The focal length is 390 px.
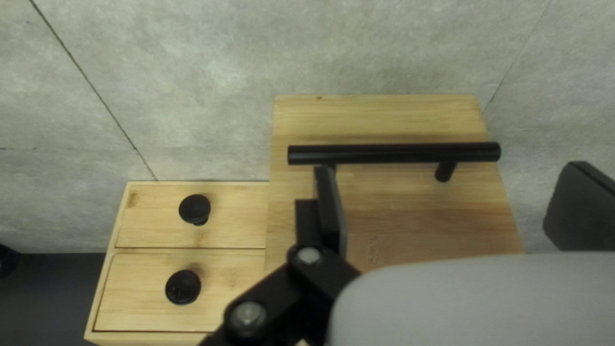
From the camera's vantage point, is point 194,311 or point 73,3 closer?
point 73,3

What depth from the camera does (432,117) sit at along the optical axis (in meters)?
0.30

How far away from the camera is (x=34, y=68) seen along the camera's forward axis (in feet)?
0.94

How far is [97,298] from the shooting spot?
14.24 inches

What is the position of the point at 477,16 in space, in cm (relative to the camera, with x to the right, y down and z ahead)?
(10.5, -9.7, 24.5)

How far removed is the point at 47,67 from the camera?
0.935 feet

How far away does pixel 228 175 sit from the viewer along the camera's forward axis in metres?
0.42

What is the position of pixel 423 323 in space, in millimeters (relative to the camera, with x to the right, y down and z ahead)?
(21, 27, 71)

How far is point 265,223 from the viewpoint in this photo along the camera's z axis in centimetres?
40.5

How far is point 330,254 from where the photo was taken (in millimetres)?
107

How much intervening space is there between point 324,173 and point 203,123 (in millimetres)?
225

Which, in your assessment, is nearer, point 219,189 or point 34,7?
point 34,7

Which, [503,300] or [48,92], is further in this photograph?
[48,92]

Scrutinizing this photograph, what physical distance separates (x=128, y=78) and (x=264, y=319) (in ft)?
0.84

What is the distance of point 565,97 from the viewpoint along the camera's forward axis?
1.019 ft

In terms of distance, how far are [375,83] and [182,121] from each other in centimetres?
16.4
